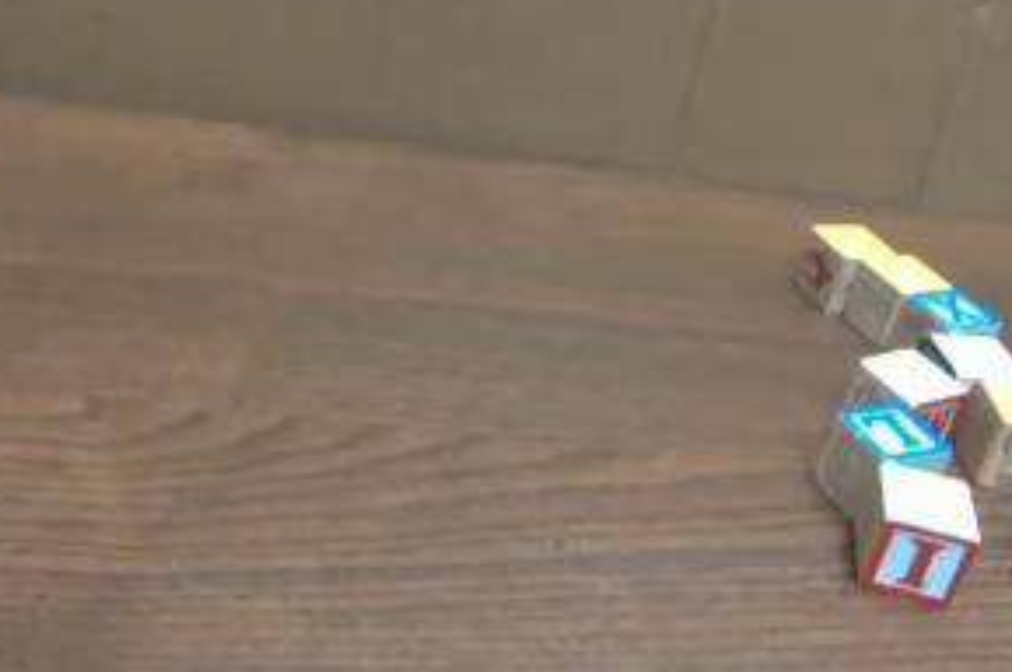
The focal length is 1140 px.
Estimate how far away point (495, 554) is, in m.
0.35
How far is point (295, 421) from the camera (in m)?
0.39
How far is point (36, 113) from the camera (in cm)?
57.5
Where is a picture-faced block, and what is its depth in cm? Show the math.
Location: (922, 533)
Opposite edges: (855, 522), (978, 548)
Size in the image = √((978 − 855)² + (548 − 522)²) = 126 px
Real size ≈ 3.8 cm
Distance from the camera = focal length × real size ÷ size in the image = 1140 × 3.8 ÷ 126 = 34.4 cm
